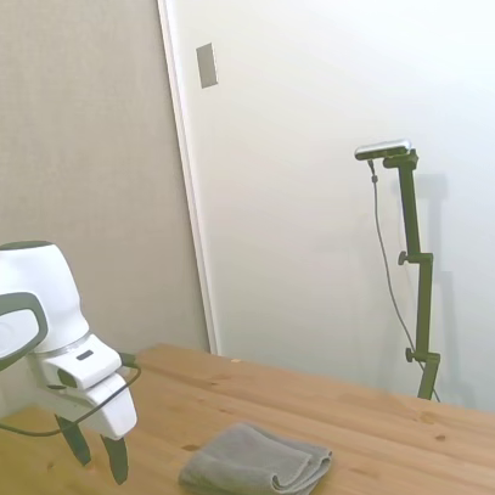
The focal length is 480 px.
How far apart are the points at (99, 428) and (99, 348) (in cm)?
10.3
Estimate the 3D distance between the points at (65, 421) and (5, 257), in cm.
26.9
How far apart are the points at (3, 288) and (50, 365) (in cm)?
11.4
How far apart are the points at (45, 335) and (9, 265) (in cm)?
8.9
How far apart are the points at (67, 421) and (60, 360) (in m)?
0.15
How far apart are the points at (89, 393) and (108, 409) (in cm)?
3.0
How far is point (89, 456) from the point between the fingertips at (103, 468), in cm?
4.1
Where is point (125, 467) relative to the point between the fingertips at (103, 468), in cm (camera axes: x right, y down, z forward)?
3.9, -1.3, -3.2
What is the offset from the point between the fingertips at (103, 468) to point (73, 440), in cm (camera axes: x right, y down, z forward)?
-4.6, -4.0, 0.4
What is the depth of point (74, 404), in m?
0.63
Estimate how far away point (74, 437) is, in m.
0.70
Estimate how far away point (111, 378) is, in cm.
59.8
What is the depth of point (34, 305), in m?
0.54
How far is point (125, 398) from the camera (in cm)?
60.1
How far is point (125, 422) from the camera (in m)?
0.60
